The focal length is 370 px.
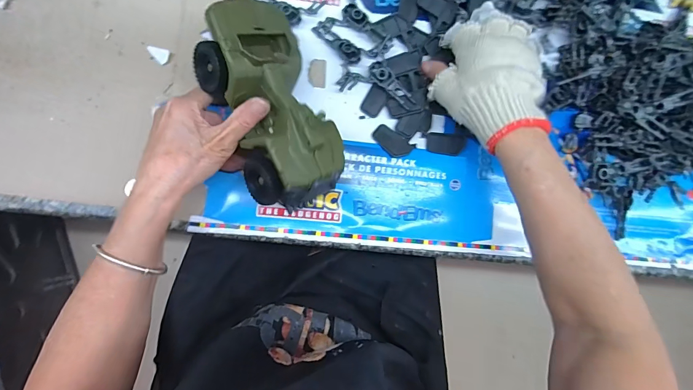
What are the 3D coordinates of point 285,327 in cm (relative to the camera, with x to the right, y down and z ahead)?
(-6.2, 13.4, 37.2)

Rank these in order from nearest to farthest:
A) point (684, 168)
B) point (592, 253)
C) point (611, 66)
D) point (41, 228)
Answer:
point (592, 253), point (611, 66), point (684, 168), point (41, 228)

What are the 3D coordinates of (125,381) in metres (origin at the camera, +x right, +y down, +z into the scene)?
(-0.187, 0.158, 0.306)

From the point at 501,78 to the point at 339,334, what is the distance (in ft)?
1.00

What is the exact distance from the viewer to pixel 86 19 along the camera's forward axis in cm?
37.9

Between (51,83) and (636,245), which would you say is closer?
(51,83)

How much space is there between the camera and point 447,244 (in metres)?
0.42

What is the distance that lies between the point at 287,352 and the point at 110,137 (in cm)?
28.1

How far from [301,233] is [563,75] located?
1.162 feet

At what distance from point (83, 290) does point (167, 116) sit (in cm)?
15.5

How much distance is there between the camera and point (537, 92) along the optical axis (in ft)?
1.19

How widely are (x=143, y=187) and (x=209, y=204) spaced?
0.283 ft

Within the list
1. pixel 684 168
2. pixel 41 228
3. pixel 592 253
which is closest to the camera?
pixel 592 253

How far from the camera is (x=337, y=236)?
1.313 ft

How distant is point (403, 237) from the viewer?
41.3 cm

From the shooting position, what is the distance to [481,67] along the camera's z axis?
35.1cm

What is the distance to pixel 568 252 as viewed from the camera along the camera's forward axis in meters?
0.31

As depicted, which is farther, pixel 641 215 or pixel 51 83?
pixel 641 215

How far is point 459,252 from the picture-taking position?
0.41m

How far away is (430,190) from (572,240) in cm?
14.9

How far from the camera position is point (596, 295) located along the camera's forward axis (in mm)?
294

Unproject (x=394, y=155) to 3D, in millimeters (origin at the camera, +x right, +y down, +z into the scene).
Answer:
(52, -44, 409)

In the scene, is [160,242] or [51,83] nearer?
[160,242]
